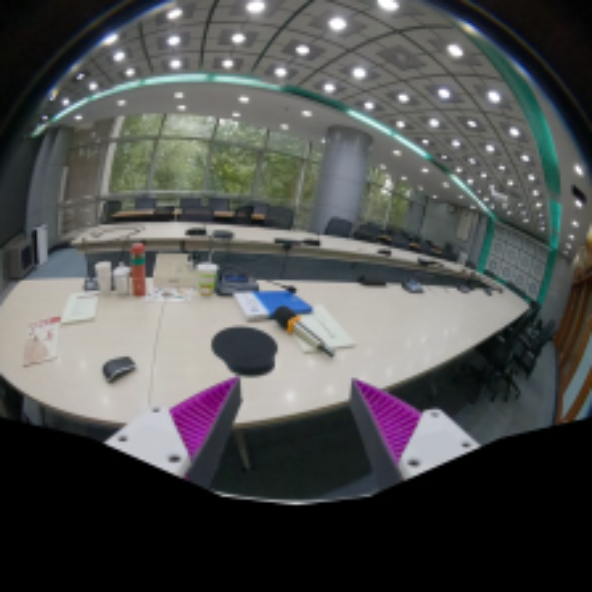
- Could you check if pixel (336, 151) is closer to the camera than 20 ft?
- yes
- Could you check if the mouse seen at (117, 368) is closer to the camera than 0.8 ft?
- no
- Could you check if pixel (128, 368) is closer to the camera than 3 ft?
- yes
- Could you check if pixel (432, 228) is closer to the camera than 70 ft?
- yes
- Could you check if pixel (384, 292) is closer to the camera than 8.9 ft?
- yes
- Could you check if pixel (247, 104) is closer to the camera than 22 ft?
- yes
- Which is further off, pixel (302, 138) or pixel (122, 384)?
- pixel (302, 138)
